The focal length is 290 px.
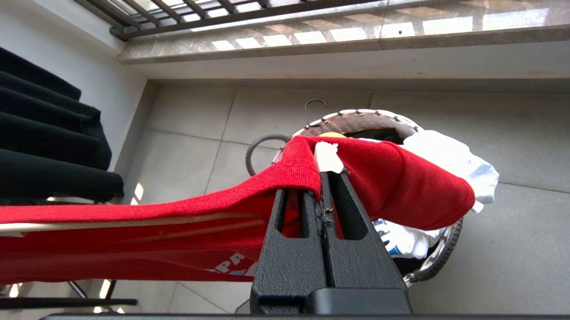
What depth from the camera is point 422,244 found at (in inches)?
18.28

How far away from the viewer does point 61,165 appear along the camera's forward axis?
21.82 inches

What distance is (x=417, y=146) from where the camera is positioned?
51.2 cm

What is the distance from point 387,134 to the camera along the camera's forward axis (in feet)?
2.021

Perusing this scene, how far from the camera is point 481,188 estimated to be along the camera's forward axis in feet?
1.519

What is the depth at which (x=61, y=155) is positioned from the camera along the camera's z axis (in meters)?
0.594

